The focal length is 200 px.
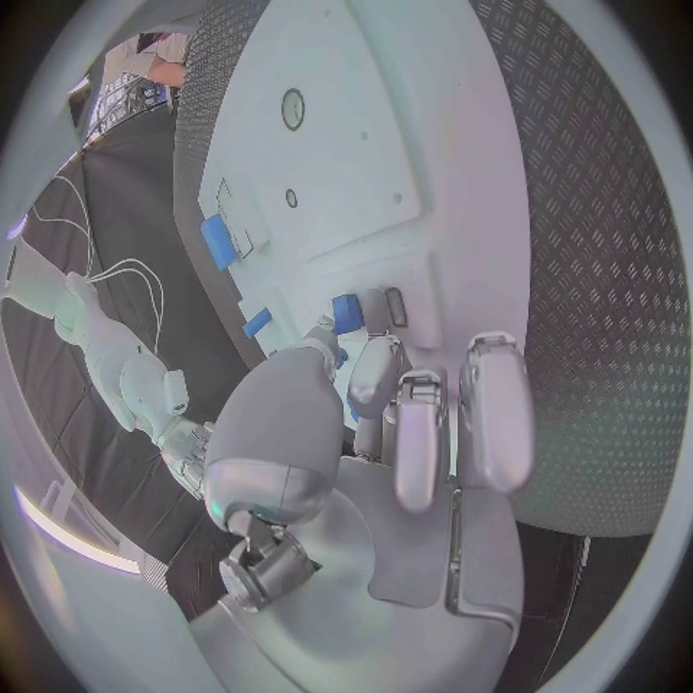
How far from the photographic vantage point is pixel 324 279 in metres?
0.163

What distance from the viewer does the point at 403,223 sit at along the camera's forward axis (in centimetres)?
9.8

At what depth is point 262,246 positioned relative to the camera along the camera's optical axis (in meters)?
0.186

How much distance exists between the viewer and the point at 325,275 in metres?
0.160

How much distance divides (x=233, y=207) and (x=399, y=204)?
0.573 feet

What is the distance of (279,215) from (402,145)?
121mm

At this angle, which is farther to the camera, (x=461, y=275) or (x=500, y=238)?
(x=461, y=275)

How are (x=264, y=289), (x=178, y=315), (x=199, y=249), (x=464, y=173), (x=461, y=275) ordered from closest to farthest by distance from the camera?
(x=464, y=173) → (x=461, y=275) → (x=264, y=289) → (x=199, y=249) → (x=178, y=315)

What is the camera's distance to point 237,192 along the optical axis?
0.506 feet

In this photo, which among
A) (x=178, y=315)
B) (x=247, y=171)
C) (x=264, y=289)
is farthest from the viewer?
(x=178, y=315)

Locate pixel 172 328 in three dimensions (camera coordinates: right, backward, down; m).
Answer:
(-0.853, -0.717, -0.079)

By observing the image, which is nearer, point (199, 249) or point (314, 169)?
point (314, 169)

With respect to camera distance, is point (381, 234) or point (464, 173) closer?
point (464, 173)

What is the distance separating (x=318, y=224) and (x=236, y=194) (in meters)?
0.108

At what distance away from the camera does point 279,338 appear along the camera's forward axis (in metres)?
0.284

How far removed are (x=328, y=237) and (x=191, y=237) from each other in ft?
1.761

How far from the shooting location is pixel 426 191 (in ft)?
0.268

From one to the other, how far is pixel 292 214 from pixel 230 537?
3.762 feet

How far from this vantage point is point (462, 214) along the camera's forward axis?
3.04 inches

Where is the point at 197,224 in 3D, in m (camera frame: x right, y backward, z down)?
(-0.345, -0.331, -0.226)

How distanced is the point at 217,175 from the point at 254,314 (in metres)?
0.182

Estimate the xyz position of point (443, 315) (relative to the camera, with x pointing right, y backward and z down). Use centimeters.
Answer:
(5.9, -11.3, -1.7)

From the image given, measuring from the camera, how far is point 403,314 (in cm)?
12.5
